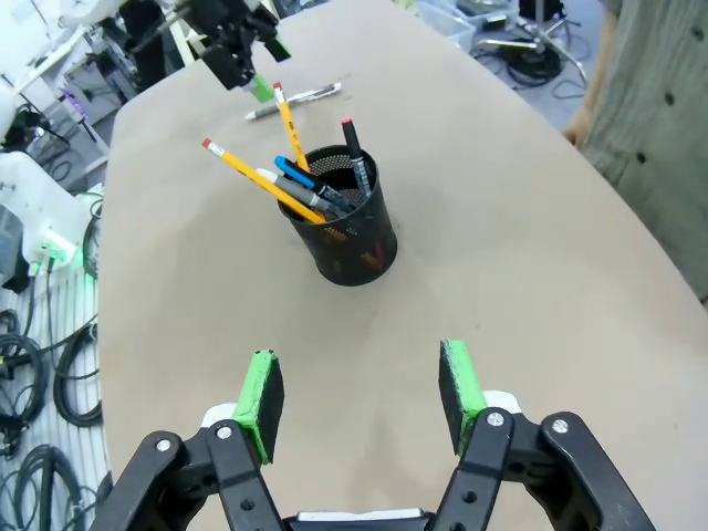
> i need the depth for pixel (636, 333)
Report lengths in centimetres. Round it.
Around 28 centimetres.
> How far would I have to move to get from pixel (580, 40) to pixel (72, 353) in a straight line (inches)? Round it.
Roughly 103 inches in a straight line.
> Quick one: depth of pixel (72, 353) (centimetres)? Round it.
58 centimetres, roughly.
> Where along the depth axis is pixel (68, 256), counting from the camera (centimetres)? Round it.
I'd say 68 centimetres.
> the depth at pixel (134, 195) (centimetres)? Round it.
It's roughly 52 centimetres from the lens.
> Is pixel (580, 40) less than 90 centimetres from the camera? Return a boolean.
false
